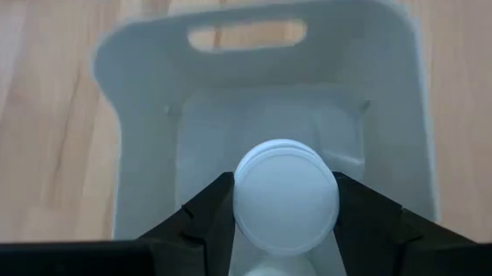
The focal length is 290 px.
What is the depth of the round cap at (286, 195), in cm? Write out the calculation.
True span ≈ 3.7 cm
Endpoints: (286, 140), (286, 255)
Span in pixels = 255 - 140 = 115 px
Distance from the camera = focal length · true span / span in pixels = 290 · 3.7 / 115 = 9.3 cm
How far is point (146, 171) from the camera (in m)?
0.171
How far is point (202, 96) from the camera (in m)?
0.200
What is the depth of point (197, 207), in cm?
7.4
